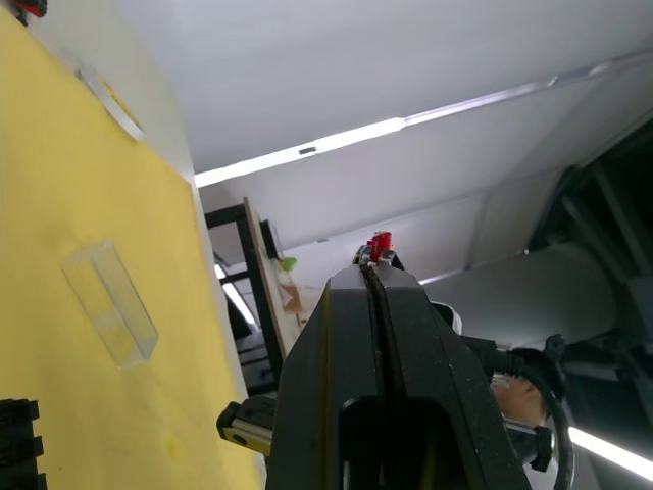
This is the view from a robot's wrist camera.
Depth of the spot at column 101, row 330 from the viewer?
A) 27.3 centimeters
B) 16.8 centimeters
A
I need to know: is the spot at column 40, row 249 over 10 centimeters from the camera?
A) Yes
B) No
A
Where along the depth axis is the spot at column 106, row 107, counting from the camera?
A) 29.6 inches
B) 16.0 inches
B
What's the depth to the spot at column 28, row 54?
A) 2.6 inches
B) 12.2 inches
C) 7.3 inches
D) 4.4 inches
B
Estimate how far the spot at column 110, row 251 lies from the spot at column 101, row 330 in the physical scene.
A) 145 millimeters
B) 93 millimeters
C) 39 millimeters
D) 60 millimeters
D
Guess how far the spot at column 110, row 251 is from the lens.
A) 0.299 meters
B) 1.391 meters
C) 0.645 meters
A
